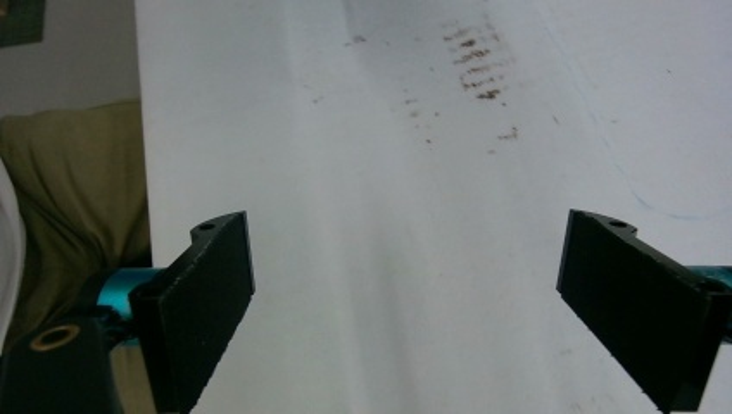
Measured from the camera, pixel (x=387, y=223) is 23 cm away.
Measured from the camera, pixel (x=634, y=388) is 20 cm away.
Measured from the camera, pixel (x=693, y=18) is 28 cm away.
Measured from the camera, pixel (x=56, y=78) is 117 cm away.
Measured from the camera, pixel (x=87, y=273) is 37 cm away.
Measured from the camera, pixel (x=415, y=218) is 23 cm away.
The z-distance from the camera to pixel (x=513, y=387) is 20 cm.
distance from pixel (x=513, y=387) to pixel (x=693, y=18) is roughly 30 cm
